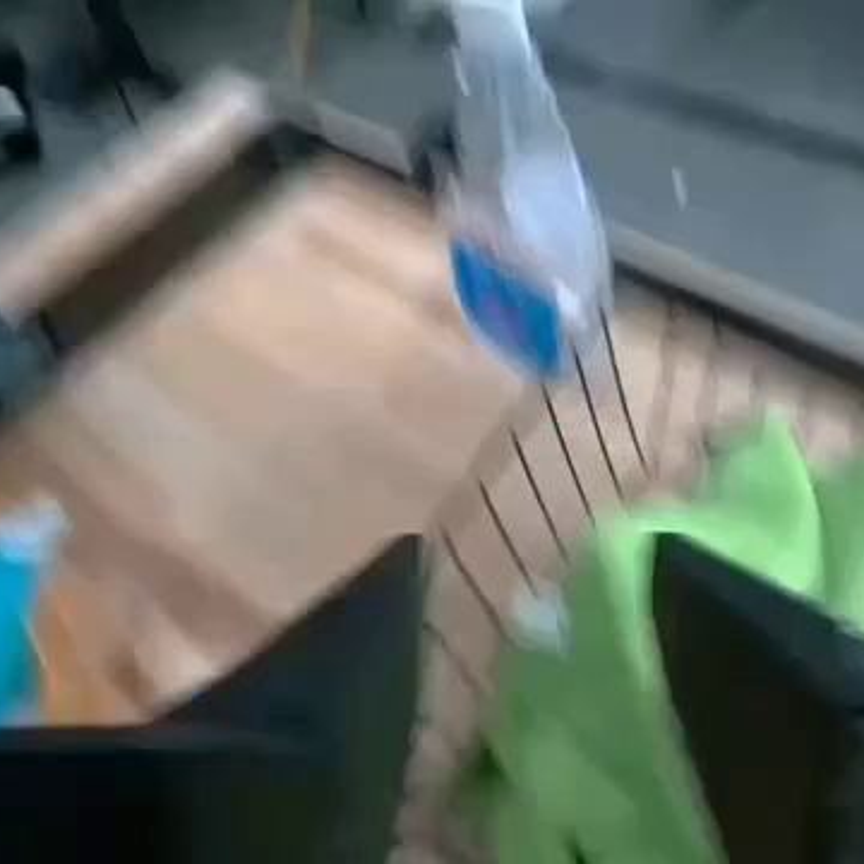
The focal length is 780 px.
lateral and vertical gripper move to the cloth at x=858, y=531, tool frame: 141 millimetres to the right, 88 millimetres down.
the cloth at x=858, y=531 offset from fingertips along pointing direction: 178 millimetres.
